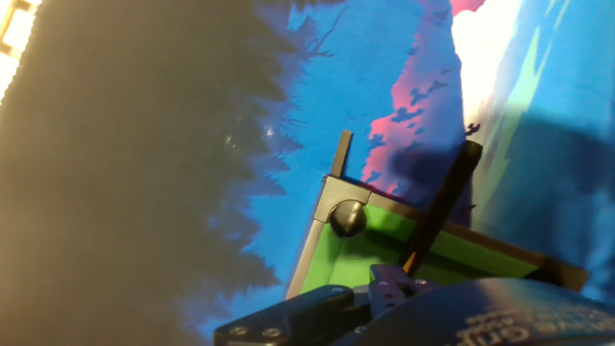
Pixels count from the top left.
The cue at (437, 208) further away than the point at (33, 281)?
no
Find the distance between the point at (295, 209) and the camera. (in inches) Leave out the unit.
17.0
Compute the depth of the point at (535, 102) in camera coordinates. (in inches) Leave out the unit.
17.0
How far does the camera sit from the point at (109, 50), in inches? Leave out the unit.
16.5
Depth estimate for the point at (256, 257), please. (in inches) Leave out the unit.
17.0
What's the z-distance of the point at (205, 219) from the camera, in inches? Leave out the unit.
16.9
